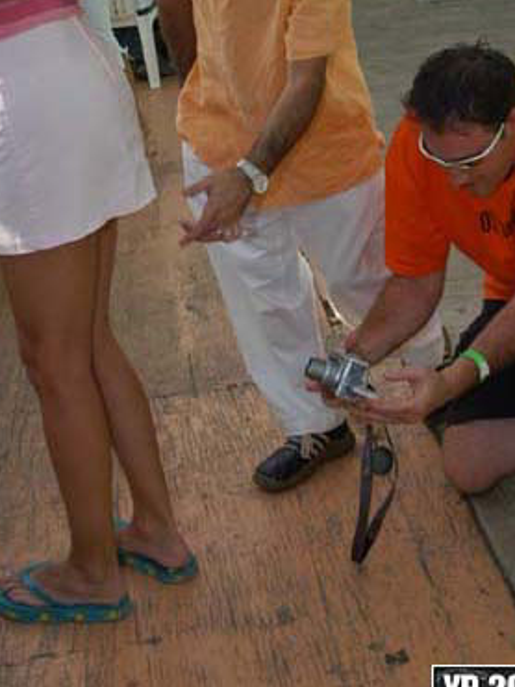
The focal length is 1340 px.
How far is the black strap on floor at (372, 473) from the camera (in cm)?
292.0
